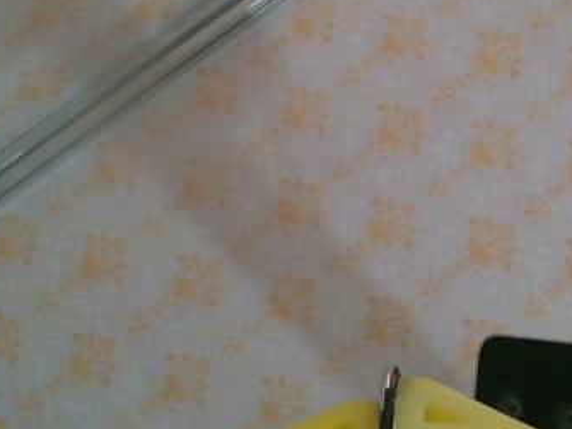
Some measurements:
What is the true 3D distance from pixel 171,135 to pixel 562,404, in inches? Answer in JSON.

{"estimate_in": 21.8}

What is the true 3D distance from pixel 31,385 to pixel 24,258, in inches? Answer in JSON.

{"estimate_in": 4.8}

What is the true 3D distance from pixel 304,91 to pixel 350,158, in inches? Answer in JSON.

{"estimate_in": 3.2}

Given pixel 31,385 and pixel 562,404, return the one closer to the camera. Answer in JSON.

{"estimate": "pixel 562,404"}

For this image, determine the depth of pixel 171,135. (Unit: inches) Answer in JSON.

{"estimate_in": 27.1}

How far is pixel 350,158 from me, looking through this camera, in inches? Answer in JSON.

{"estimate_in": 25.7}

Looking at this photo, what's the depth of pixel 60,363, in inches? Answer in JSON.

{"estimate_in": 27.0}

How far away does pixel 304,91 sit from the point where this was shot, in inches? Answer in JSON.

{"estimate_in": 26.3}

